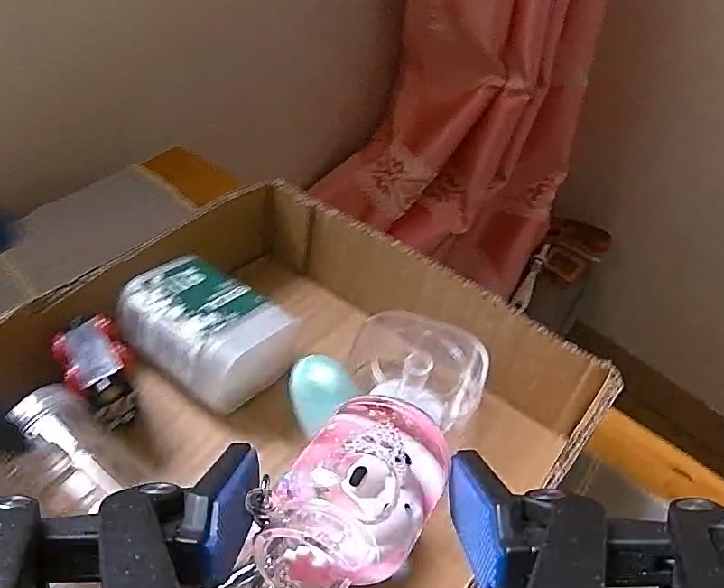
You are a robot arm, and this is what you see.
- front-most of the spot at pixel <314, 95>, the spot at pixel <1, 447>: The spot at pixel <1, 447>
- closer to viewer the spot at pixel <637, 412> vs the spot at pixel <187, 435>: The spot at pixel <187, 435>
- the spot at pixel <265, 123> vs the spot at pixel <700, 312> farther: The spot at pixel <700, 312>
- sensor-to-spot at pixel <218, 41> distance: 0.632 m
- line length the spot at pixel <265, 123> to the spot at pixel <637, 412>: 0.847 m
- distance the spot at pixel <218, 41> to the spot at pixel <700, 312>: 0.870 m
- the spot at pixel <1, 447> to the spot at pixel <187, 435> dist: 0.166 m
